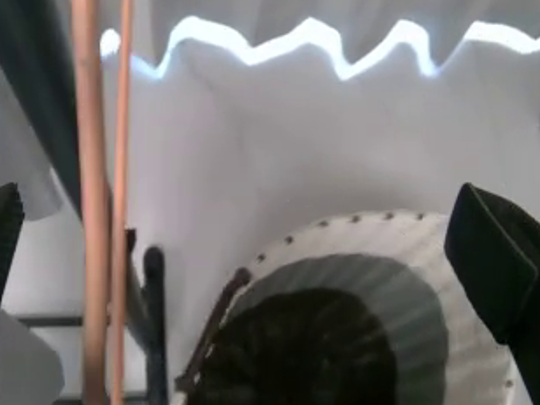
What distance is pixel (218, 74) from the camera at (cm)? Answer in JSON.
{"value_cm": 119.4}
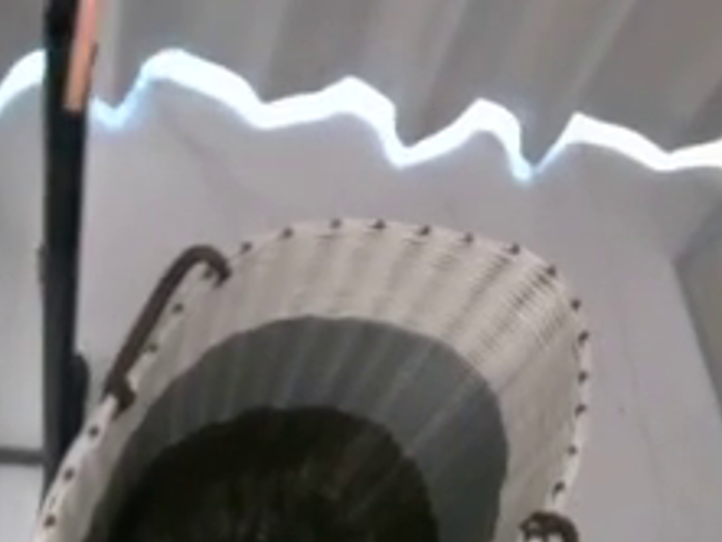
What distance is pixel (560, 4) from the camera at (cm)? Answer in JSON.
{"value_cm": 138.2}
